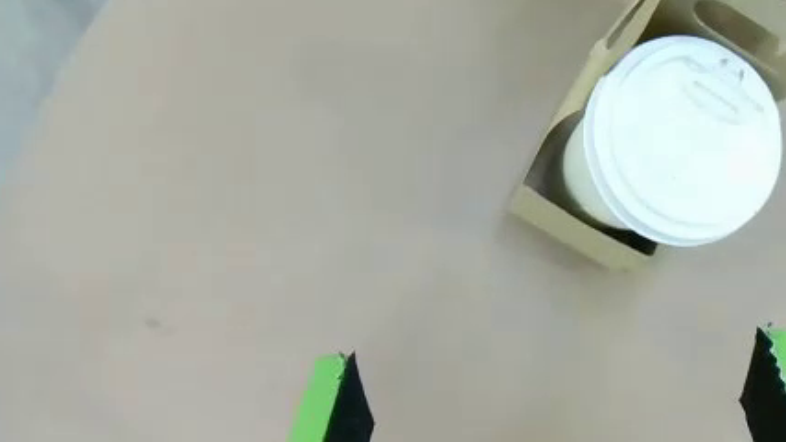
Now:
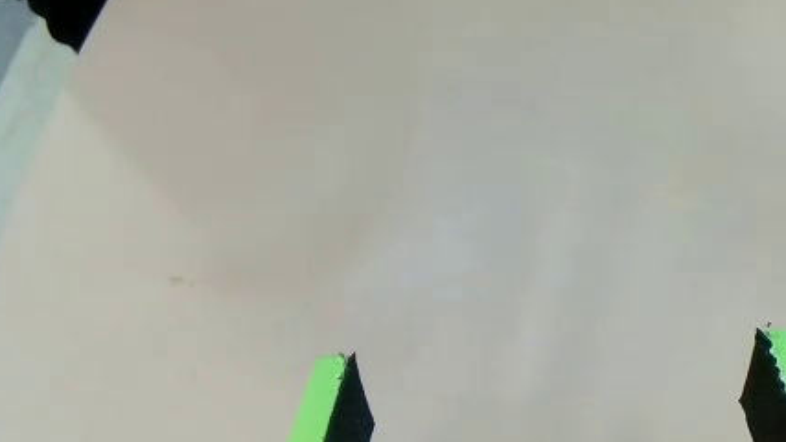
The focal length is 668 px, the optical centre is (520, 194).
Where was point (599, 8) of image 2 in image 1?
hidden
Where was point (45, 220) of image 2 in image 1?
[38, 210]
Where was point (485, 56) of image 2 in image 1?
[502, 169]
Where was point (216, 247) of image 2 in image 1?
[201, 295]
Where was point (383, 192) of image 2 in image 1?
[370, 288]
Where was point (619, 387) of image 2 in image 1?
out of view
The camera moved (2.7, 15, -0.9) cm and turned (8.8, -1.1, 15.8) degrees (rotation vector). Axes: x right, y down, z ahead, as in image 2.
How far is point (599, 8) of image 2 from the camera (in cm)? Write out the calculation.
In image 1: hidden, so can't triangulate
Depth by eye: about 47.0 cm
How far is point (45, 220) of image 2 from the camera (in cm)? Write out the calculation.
In image 1: (38, 210)
Lens distortion: too large to triangulate
Depth by eye: about 40.6 cm
